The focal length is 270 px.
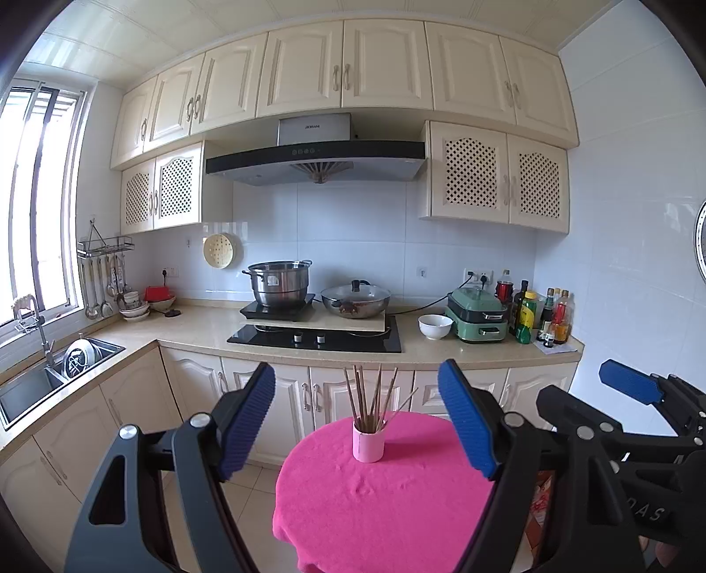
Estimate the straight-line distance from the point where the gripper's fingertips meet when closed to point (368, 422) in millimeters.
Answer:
585

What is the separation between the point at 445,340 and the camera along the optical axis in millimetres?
1146

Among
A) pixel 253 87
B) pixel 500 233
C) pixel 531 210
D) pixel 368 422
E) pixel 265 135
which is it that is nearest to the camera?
pixel 368 422

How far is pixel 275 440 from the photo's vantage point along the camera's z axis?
115.8cm

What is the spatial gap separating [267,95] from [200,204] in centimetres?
62.8

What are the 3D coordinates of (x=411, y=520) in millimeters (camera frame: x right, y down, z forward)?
(119, 475, 416)

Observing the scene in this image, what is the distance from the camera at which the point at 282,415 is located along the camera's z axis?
1.10 metres

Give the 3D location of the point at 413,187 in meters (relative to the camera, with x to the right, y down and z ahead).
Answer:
(0.313, -0.583, 1.359)

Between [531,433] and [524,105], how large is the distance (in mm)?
1335

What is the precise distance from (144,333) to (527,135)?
2138mm

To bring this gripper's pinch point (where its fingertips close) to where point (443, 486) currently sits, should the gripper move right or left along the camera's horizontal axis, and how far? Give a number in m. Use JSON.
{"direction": "right", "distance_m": 0.211}

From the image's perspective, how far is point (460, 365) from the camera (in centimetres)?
95.8

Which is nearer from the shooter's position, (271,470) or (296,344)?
(296,344)

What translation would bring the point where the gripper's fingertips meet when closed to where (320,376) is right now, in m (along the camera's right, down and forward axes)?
(-0.134, 0.283, 0.894)

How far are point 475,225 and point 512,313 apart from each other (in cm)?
52.9

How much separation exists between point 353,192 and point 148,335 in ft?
4.36

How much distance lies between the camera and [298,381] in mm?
1042

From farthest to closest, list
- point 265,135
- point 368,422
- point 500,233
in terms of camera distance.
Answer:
point 500,233, point 265,135, point 368,422

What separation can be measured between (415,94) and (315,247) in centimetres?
95.5

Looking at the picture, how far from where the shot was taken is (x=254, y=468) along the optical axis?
1227 mm

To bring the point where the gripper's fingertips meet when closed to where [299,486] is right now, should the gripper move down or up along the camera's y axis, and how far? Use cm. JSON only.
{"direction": "down", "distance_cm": 41.4}

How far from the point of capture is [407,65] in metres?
0.81

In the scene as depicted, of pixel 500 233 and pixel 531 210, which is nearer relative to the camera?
pixel 531 210

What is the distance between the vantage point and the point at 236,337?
1.15 metres

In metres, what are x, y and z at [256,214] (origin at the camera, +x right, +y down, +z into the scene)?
(-0.576, -0.474, 1.468)

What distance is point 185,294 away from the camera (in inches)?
64.14

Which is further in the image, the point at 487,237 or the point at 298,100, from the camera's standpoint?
the point at 487,237
